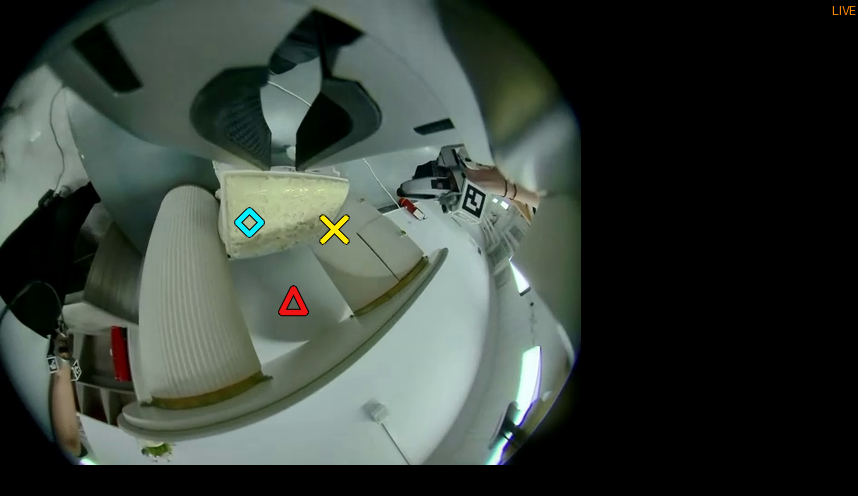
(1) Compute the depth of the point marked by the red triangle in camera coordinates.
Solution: 799 millimetres.
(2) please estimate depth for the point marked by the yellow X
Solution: 559 millimetres.
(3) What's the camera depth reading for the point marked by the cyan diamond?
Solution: 305 millimetres.
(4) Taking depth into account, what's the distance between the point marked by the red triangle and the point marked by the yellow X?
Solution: 511 millimetres.
